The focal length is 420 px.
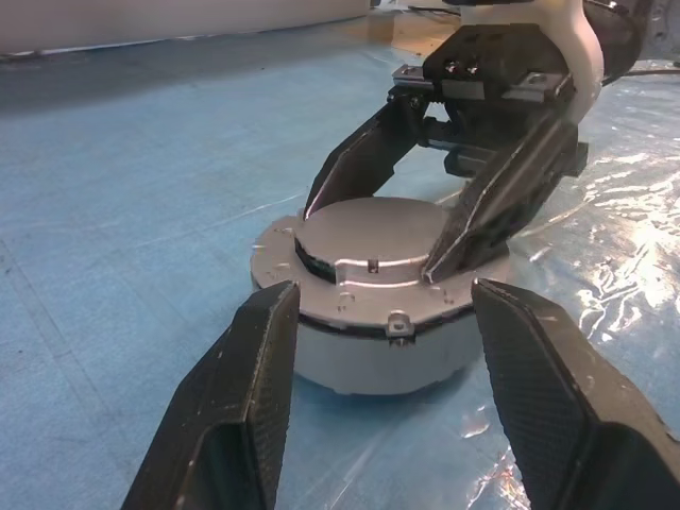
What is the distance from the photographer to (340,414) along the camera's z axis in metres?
0.149

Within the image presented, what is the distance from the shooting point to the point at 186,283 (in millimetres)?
194

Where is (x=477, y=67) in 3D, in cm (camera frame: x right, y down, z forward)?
(5.2, -7.4, 15.8)

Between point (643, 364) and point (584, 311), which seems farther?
point (584, 311)

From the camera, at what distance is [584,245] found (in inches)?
9.37

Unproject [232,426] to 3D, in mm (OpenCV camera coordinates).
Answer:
(-16, 25, 61)

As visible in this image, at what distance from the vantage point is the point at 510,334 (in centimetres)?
8.4

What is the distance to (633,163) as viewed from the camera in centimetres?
33.0

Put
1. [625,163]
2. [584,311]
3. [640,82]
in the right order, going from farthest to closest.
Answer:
1. [640,82]
2. [625,163]
3. [584,311]

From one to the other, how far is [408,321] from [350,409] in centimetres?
5.2

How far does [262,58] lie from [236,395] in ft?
1.807

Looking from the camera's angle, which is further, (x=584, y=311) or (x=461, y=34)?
(x=584, y=311)

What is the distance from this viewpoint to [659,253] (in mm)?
234

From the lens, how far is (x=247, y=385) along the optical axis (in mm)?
67

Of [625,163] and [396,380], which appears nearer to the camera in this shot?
[396,380]

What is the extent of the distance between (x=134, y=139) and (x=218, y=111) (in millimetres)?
85

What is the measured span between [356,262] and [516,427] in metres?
0.066

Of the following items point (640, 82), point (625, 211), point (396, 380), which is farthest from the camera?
point (640, 82)

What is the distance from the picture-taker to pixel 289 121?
36.0 cm

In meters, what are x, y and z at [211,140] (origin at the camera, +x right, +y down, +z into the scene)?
(-0.102, -0.093, 0.321)

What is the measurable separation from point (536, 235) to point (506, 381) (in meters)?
0.183

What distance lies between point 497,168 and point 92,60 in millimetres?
549

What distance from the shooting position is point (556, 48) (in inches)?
6.08
